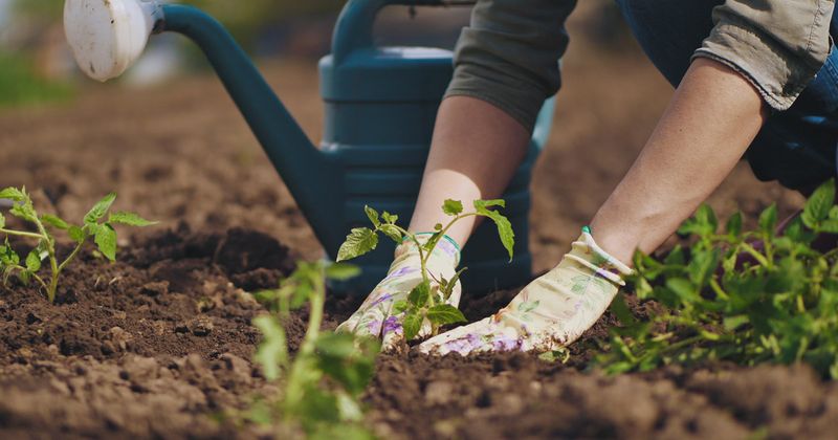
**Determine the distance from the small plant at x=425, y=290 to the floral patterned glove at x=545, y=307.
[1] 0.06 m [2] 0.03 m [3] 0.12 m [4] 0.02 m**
3

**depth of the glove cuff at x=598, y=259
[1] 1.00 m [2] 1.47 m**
2

